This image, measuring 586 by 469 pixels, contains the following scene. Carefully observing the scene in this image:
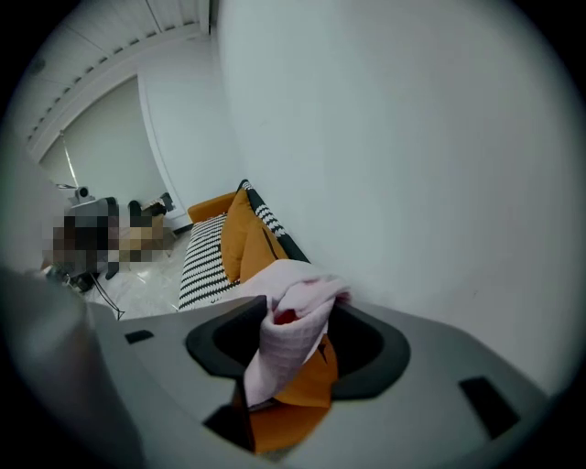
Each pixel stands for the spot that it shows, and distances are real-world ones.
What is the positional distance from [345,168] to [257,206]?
2.164 feet

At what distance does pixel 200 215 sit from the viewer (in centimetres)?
126.0

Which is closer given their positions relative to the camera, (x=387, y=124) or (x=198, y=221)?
(x=387, y=124)

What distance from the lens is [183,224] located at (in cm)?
179.2

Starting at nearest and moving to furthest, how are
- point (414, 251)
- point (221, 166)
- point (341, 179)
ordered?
point (414, 251) → point (341, 179) → point (221, 166)

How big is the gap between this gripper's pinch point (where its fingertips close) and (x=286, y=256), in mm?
274

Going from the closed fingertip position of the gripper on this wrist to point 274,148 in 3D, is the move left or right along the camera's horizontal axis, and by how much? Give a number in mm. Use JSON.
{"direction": "left", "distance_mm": 50}

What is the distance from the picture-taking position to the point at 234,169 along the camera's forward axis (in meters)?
1.664

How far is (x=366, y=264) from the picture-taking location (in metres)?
0.178

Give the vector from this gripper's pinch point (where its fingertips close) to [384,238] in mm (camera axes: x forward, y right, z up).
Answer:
(30, 105, 45)

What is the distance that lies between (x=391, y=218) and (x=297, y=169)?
211 mm

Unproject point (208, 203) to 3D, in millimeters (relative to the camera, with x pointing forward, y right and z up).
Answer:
(1260, -881, 283)

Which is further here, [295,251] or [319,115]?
[295,251]

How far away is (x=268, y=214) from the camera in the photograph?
2.143 ft

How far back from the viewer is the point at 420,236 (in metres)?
0.095

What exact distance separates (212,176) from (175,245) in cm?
113.1

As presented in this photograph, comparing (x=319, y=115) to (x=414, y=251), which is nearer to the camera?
(x=414, y=251)

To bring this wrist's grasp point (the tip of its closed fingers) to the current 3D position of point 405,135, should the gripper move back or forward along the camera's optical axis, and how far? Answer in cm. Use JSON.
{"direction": "back", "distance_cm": 3.1}

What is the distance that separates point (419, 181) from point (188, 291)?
100.3 centimetres

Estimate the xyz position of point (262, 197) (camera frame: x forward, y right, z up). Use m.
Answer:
(0.800, -0.194, 0.204)

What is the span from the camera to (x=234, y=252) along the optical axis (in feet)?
2.068

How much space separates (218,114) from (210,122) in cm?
13.9

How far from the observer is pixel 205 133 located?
128.7 centimetres

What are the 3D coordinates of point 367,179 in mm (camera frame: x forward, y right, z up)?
(129, 75, 54)

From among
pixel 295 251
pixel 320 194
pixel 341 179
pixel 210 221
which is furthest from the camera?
pixel 210 221

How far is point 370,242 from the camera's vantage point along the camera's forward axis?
15.9cm

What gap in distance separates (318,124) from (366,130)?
0.084 meters
